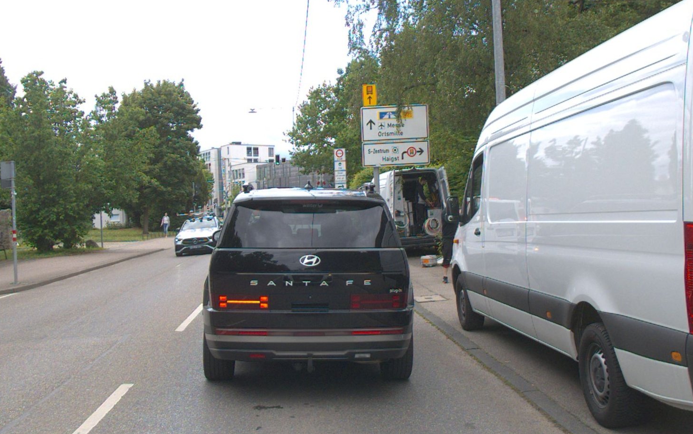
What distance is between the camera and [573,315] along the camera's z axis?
236 inches

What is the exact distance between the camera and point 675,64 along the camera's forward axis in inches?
175

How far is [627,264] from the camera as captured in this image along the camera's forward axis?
498 centimetres

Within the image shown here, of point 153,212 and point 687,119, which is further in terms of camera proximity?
point 153,212

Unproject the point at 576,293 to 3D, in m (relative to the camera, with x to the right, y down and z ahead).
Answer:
(1.75, 0.56, 5.90)

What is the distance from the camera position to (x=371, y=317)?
6.11m

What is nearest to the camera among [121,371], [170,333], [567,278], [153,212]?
[567,278]

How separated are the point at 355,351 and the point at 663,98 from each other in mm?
2864

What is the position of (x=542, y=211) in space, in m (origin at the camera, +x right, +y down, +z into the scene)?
(1.66, -0.05, 6.58)

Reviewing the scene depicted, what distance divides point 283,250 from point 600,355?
8.12ft

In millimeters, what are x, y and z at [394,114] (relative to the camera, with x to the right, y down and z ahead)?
(1430, -2927, 23008)

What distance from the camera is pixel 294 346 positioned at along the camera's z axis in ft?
19.8

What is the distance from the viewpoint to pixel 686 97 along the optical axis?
431 centimetres

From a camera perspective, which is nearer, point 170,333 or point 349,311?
point 349,311

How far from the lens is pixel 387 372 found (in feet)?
22.1

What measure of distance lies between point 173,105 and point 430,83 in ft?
130

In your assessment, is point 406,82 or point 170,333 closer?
point 170,333

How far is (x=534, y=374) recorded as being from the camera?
7.12 metres

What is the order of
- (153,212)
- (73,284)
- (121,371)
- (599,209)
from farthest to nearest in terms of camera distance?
1. (153,212)
2. (73,284)
3. (121,371)
4. (599,209)

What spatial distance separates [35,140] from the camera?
3068cm

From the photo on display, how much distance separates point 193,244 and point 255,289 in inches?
947

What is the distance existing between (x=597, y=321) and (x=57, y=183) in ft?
96.5

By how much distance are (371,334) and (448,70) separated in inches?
572
